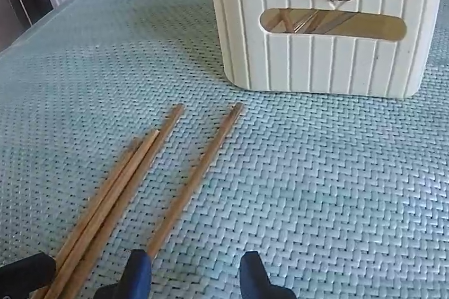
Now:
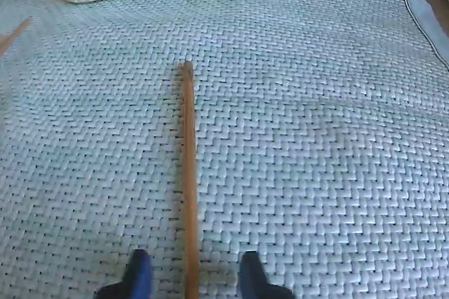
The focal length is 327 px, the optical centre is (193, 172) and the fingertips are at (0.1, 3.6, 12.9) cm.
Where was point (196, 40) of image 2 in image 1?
[428, 193]
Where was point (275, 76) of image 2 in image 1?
out of view
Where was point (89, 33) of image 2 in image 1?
[290, 155]
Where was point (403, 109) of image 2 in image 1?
out of view
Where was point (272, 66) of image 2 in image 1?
out of view
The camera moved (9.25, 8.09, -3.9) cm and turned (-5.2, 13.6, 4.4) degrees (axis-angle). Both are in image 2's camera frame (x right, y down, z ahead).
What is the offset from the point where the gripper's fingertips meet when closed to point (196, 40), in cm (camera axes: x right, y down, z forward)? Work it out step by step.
In image 1: (428, 193)
Lens distortion: too large to triangulate
Depth by eye ≈ 22.0 cm
Right of the camera ≈ 0.2 cm
Down from the camera ≈ -9.4 cm
From the fingertips = (right, down, depth) - fingertips = (0.2, -9.4, 22.0) - (0.1, 3.6, 12.9) = (0.1, -13.0, 9.1) cm
Would closing now pinch that exact spot? no
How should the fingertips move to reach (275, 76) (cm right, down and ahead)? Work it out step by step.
In image 1: out of view, so can't triangulate
Depth by eye ≈ 19.9 cm
Right of the camera ≈ 5.3 cm
Down from the camera ≈ -6.2 cm
From the fingertips = (right, down, depth) - fingertips = (5.3, -6.2, 19.9) - (0.1, 3.6, 12.9) = (5.2, -9.8, 7.0) cm
Would closing now pinch that exact spot? no
